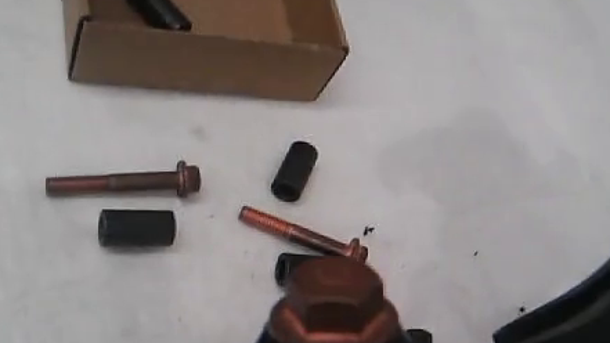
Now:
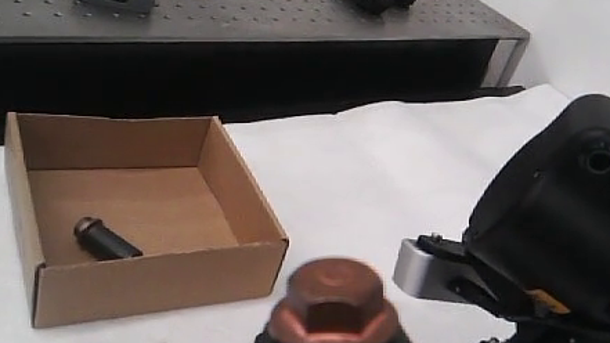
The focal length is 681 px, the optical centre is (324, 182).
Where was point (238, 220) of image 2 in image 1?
[298, 10]
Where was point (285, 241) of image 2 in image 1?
[344, 50]
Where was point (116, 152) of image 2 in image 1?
out of view
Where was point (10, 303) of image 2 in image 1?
[47, 46]
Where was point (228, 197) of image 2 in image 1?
out of view
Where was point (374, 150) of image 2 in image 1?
out of view
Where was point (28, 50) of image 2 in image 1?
out of view
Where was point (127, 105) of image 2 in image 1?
out of view
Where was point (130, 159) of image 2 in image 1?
out of view
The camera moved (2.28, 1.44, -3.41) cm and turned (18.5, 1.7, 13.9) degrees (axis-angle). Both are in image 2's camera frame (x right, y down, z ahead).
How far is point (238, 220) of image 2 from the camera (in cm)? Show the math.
Match in image 1: (298, 10)
Lens distortion: small
Without the rotation = (298, 10) rotated by (-18.5, -1.7, -13.9) degrees = (265, 245)
Shift in x = 265 - 238 = 27 px
Pixels from centre = 265 - 324 = -59 px
Depth = (focal length * move right - pixels from centre * move ahead) / shift = (681 * 2.28 - (-59) * (-3.41)) / 27 = (1552.68 - 201.19) / 27 = 1351.49 / 27 = 50.1 cm
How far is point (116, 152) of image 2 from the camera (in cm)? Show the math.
Match in image 1: out of view, so can't triangulate
Depth by eye ≈ 51.1 cm
